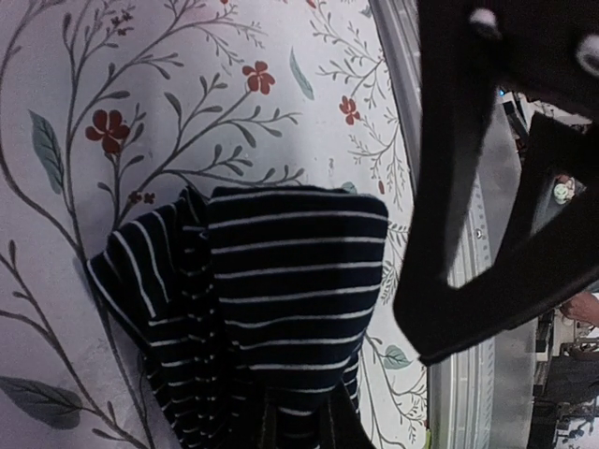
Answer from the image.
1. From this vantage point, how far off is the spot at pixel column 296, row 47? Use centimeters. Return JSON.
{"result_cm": 15.6}
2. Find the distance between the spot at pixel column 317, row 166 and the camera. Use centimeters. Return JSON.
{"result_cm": 15.1}
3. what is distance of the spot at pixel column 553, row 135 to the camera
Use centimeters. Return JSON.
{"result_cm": 8.7}
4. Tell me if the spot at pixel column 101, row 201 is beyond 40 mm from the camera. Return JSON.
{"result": true}
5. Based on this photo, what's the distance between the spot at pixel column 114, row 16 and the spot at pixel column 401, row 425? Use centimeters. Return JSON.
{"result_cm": 26.3}
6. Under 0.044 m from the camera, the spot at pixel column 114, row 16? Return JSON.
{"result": false}
